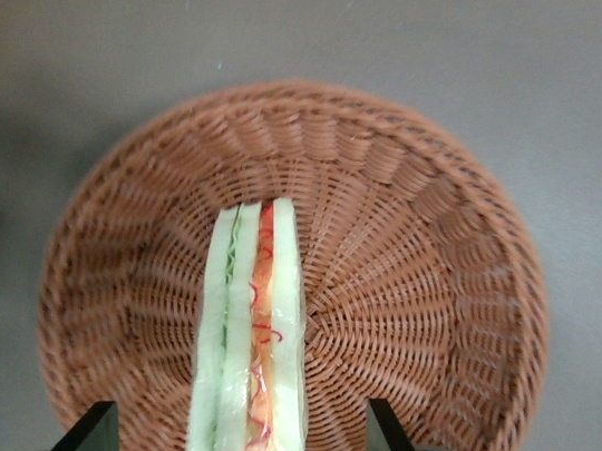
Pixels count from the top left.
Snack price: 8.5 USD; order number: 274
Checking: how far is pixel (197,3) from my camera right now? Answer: 11.1 inches
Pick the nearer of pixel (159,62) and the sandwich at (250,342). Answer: the sandwich at (250,342)
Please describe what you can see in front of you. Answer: A round, brown woven basket sits on a plain grey surface, with a layered sandwich with pale bread and red, orange and green filling lying inside it. The two dark tips of my gripper are visible at the bottom of the view, on either side of the sandwich.
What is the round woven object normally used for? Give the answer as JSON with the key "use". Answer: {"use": "holding or serving items such as bread, fruit or snacks"}
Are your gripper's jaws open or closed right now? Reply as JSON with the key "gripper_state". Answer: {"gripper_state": "open"}
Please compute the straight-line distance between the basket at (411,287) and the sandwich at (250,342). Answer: 4.8 inches
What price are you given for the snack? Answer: 8.5 USD
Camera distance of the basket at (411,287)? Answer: 11.0 inches
